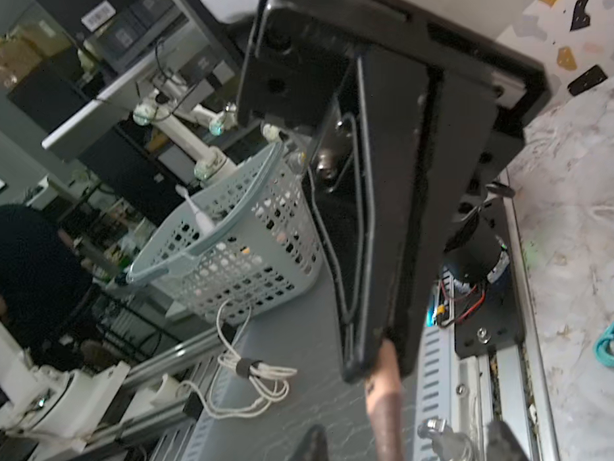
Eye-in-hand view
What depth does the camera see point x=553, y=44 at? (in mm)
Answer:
Its depth is about 581 mm.
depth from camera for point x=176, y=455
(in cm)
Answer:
Somewhere near 68.6 cm.
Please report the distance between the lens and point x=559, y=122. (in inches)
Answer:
21.2 in, roughly.
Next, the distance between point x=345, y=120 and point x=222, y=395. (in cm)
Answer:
My estimate is 63.0 cm.
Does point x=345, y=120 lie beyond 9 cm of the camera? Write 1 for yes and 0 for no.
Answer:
1
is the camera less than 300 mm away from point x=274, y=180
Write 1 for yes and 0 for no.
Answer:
0
